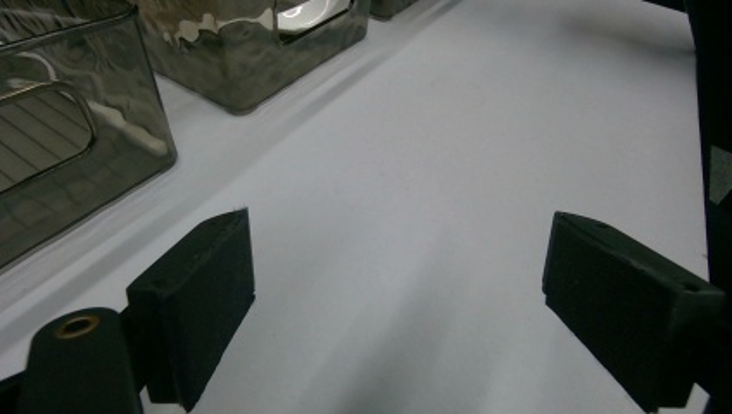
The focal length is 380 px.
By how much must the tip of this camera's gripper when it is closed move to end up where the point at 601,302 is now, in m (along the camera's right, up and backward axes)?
(0.039, -0.012, 0.037)

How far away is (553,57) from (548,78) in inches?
1.57

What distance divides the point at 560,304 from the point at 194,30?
20.9 centimetres

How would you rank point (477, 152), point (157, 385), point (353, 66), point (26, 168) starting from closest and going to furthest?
point (157, 385) → point (26, 168) → point (477, 152) → point (353, 66)

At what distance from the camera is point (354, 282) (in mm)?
164

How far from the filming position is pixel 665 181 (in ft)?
0.774

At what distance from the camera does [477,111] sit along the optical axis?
10.33 inches

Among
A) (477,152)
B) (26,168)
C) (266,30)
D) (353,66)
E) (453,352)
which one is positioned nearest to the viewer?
(453,352)

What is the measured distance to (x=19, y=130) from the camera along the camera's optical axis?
18.5 centimetres

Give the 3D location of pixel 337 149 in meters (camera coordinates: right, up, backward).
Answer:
(-0.017, 0.034, -0.219)

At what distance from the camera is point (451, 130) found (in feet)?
0.800

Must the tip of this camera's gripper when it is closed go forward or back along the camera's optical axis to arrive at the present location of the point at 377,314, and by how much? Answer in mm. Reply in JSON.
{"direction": "forward", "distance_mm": 41}

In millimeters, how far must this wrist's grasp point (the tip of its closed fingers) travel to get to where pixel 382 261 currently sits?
61

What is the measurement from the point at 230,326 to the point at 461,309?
0.349ft

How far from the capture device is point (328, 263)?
0.168 m

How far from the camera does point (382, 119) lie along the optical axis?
0.796 ft

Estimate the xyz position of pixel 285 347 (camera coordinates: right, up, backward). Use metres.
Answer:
(-0.030, -0.053, -0.141)

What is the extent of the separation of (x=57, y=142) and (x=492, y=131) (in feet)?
0.803

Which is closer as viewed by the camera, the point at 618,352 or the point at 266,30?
the point at 618,352

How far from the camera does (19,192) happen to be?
0.139 metres

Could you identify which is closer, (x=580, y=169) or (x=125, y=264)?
(x=125, y=264)

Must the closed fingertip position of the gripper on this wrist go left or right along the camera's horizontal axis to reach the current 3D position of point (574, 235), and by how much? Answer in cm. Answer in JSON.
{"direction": "right", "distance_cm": 3.7}

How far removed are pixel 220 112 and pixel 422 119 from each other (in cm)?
12.8

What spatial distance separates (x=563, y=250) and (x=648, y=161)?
0.719 ft

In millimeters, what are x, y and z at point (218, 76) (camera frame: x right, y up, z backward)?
(-84, 74, -211)

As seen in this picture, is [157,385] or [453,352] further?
[453,352]

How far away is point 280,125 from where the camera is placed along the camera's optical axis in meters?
0.227
